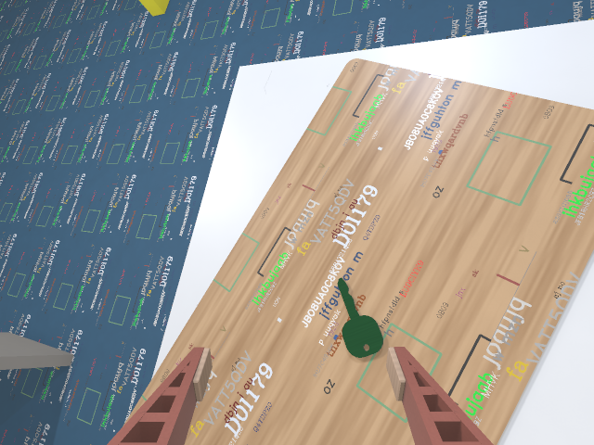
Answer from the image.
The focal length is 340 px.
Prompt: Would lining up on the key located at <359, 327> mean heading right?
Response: Yep

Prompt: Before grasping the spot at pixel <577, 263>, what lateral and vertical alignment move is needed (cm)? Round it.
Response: 16 cm to the right / 1 cm up

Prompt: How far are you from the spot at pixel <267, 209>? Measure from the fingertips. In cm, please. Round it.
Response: 16 cm

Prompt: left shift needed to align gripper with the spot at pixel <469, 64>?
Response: Nope

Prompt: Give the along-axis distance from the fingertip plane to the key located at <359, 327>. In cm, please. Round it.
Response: 7 cm

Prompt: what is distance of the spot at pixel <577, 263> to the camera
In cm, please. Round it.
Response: 20 cm

